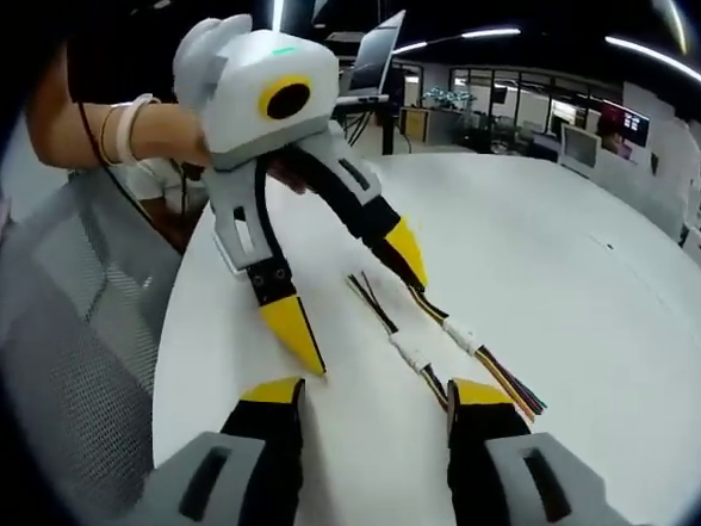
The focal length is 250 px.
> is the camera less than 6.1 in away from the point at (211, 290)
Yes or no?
no
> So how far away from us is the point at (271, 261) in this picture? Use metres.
I'd say 0.134 m.
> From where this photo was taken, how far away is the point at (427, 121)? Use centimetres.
About 404.7 cm.
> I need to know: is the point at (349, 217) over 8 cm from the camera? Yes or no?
yes
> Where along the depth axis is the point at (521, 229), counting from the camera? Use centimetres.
28.8 cm or so.
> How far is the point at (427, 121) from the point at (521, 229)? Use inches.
Straight line: 186.6 in.
